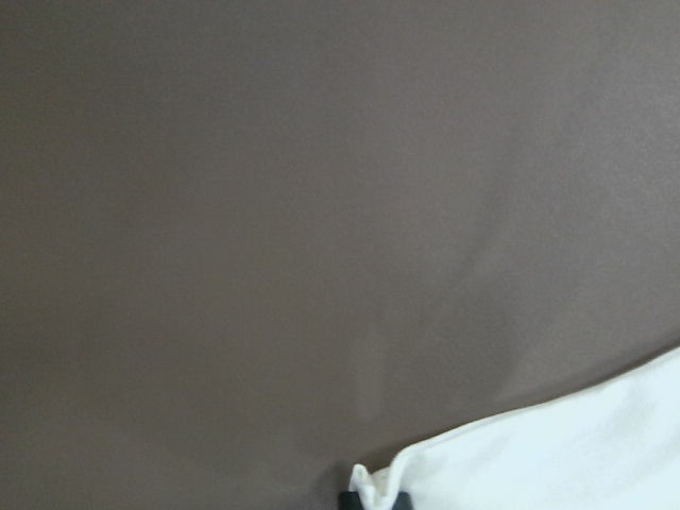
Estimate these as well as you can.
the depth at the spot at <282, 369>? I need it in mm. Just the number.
153

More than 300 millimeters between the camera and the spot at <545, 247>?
nope

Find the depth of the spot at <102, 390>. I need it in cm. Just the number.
15.1

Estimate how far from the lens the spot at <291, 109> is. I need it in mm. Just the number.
153

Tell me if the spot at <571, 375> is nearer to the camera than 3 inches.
nope

